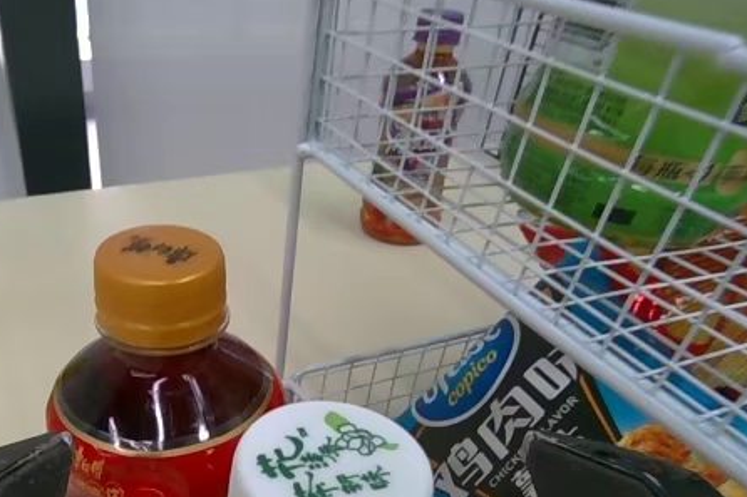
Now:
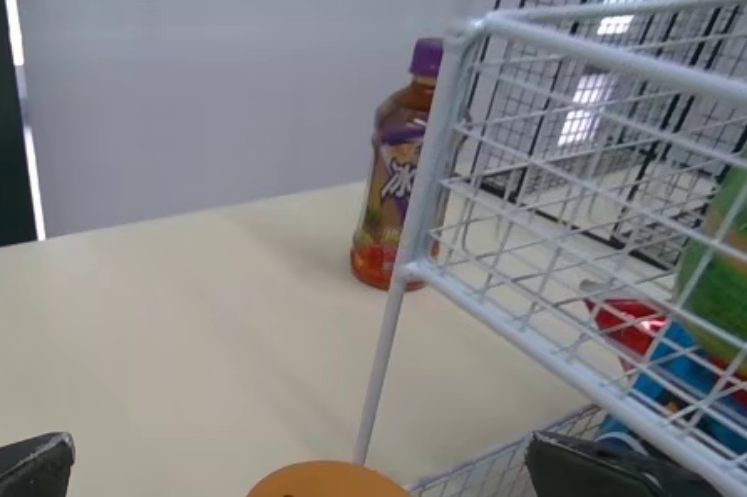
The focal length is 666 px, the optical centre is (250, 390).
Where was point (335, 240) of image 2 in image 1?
[351, 204]
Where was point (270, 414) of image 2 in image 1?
[258, 328]
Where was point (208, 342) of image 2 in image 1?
hidden
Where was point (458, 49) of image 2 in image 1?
out of view
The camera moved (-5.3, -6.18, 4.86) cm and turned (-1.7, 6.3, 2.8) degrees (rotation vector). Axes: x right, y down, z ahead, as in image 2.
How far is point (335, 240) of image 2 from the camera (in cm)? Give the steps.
Same point in image 1: (351, 204)
Lens distortion: small
Without the rotation = (351, 204) rotated by (1.7, -6.3, -2.8) degrees = (268, 182)
Parallax in x = 268 - 335 = -67 px
Pixels from centre = 268 - 250 = 18 px
Depth = (focal length × move right - pixels from centre × move ahead) / parallax = (666 × (-5.3) - 18 × 4.86) / (-67) = (-3529.8 - 87.48) / (-67) = -3617.28 / (-67) = 54.0 cm
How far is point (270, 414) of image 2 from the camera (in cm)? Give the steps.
Same point in image 1: (258, 328)
Lens distortion: small
Without the rotation = (258, 328) rotated by (1.7, -6.3, -2.8) degrees = (181, 309)
Parallax in y = 309 - 414 = -105 px
Pixels from centre = 309 - 390 = -81 px
Depth = (focal length × move down - pixels from centre × move ahead) / parallax = (666 × (-6.18) - (-81) × 4.86) / (-105) = (-4115.88 - (-393.66)) / (-105) = -3722.22 / (-105) = 35.4 cm
